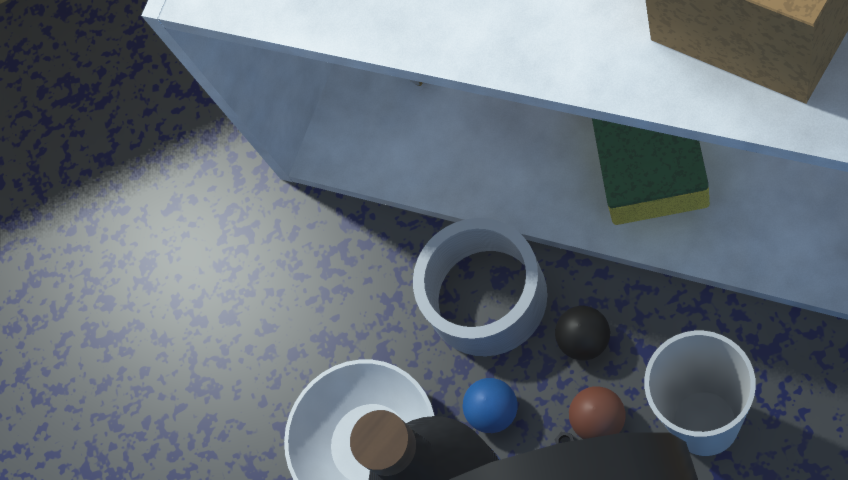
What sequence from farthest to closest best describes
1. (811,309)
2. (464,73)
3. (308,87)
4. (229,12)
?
(308,87), (811,309), (229,12), (464,73)

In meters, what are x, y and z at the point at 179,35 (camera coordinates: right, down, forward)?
(-0.161, -0.134, 0.820)

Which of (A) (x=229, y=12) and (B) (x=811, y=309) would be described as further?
(B) (x=811, y=309)

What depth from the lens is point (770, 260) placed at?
2.957ft

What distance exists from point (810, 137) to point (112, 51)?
26.69 inches

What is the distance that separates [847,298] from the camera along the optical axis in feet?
2.883

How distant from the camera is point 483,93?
72.9 cm

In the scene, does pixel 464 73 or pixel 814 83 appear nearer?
pixel 814 83

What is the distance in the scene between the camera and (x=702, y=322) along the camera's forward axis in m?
0.909

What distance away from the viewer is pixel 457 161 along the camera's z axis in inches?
38.92

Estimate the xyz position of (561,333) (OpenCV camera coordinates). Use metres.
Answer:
(0.099, 0.067, 0.895)

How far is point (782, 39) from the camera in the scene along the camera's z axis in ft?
2.041

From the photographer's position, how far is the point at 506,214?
96.3 cm

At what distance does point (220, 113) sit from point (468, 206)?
24.6cm

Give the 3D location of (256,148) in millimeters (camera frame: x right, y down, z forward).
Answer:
(-131, -72, 977)

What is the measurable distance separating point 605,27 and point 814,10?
145 mm

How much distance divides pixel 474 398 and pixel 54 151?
459 mm

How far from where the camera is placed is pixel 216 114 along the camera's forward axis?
1072mm

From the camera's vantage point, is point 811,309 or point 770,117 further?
point 811,309

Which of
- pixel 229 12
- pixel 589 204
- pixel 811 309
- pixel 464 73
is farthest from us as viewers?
pixel 589 204

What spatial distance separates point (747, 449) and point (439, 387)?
0.227 meters

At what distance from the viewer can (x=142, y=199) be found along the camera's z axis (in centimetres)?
105.9

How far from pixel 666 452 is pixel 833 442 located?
509 mm
